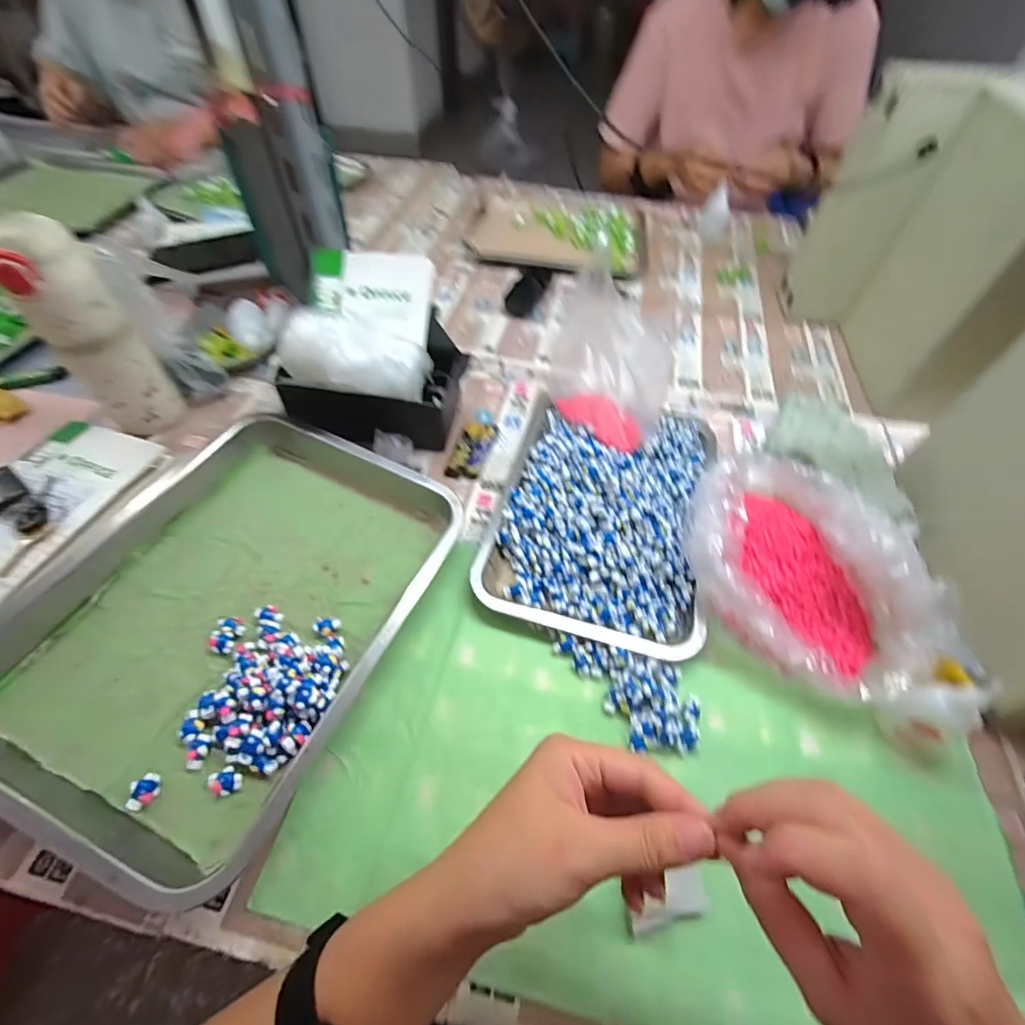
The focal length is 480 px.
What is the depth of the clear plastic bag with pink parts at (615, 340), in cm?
53.1
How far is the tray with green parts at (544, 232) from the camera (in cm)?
86.6
